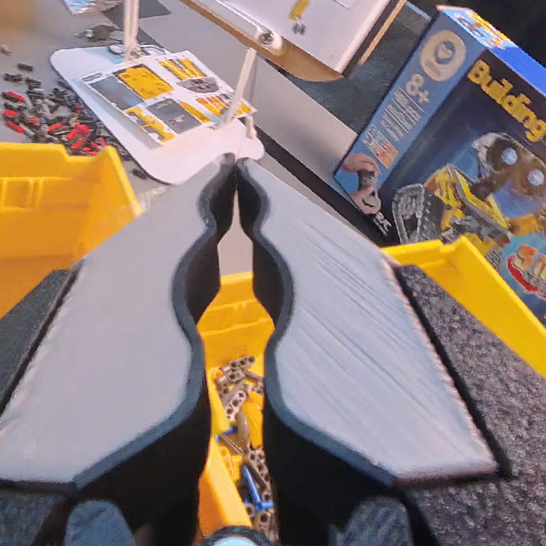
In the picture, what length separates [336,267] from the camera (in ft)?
0.320

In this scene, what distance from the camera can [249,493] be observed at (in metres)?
0.365

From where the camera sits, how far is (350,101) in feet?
7.859

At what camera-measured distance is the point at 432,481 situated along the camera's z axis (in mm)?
68

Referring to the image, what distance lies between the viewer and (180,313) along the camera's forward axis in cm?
8.7

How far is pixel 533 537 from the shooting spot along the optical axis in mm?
63

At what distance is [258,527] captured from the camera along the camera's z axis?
0.352 meters

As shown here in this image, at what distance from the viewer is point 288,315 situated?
0.093 m
